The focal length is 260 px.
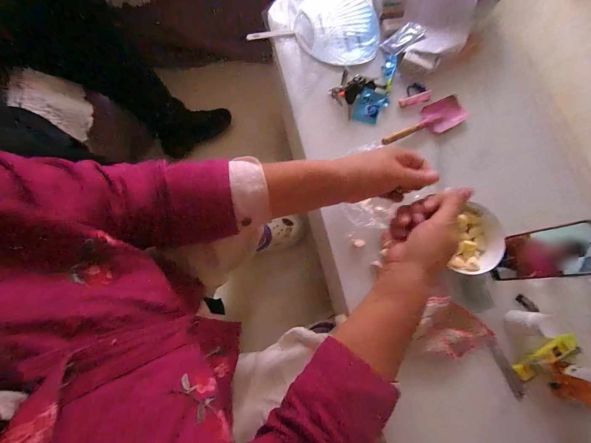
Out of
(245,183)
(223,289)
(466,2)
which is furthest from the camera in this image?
(223,289)

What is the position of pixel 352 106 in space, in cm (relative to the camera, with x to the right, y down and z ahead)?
(12.7, -25.5, 56.7)

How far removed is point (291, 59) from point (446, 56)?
35.3 cm

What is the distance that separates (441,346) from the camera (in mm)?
440

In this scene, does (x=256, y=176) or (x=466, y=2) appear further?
(x=466, y=2)

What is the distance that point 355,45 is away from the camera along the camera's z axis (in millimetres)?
604

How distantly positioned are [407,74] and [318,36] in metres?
0.231

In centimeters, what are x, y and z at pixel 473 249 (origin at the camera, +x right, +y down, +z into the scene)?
(32.3, 5.0, 46.4)

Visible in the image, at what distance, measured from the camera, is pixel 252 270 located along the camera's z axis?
0.829 meters

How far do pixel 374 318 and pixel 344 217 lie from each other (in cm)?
24.0

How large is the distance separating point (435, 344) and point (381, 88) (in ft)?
1.729

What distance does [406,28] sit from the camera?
0.594m

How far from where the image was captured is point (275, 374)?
0.382 meters

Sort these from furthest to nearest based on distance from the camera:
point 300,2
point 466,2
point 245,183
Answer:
point 300,2
point 466,2
point 245,183

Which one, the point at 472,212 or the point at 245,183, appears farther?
the point at 472,212

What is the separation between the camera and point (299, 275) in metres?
0.799

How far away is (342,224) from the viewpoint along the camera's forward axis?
511mm

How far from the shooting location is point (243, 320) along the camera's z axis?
0.754 meters

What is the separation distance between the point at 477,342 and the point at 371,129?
0.458 m

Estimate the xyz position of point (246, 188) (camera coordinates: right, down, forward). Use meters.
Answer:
(-0.060, -0.041, 0.312)

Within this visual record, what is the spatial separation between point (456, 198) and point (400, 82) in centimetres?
40.4

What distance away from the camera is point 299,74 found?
1.967 feet
